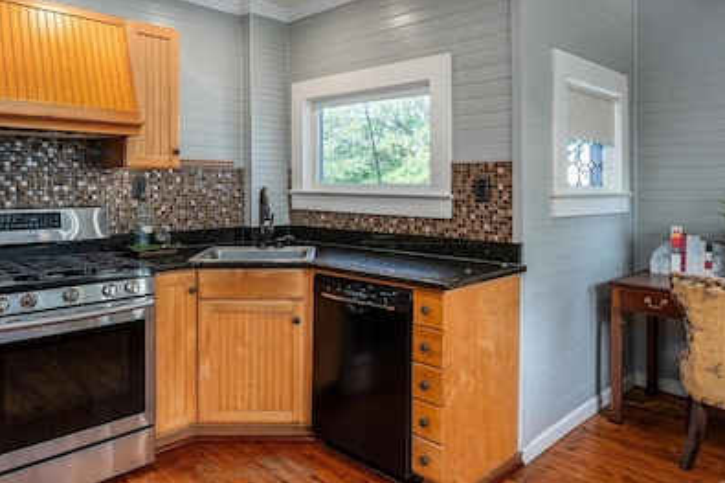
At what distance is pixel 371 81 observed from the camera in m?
3.33

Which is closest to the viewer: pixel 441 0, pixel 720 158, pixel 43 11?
pixel 43 11

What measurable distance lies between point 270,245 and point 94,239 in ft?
3.69

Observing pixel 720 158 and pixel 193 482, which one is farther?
pixel 720 158

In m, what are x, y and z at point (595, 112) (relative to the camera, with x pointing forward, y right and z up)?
(3.45, 1.42, 0.80)

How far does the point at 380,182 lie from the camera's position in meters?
3.49

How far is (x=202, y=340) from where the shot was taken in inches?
114

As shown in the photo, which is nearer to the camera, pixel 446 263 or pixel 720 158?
pixel 446 263

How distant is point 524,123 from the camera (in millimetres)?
2739

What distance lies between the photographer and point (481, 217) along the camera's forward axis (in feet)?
9.65

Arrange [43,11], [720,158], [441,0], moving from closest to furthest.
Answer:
[43,11] < [441,0] < [720,158]

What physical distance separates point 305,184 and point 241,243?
604 mm

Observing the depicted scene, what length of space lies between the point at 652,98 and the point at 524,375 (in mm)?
2181

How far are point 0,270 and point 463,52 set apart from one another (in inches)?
98.8

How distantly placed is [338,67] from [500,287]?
1.78 m

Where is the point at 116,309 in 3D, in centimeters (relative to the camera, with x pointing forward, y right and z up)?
(250, -114, -31)

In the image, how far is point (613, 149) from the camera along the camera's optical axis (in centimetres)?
372

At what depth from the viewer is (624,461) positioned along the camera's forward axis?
2973 millimetres

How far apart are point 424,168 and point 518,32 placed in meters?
0.91

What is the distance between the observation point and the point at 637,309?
3275 millimetres

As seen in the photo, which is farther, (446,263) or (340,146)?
(340,146)

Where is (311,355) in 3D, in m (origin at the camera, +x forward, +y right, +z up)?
(2.99, -0.28, -0.60)

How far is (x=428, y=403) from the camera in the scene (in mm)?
2482
